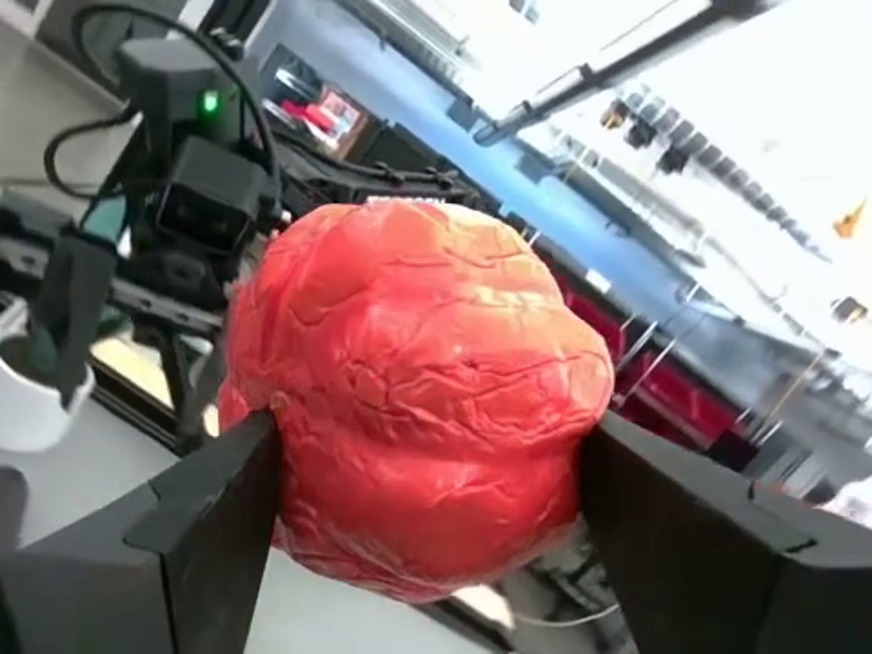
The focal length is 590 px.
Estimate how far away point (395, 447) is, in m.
0.09
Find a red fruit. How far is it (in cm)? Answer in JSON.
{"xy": [409, 389], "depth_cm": 9.1}
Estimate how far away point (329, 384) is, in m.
0.10
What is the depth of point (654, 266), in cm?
444.9
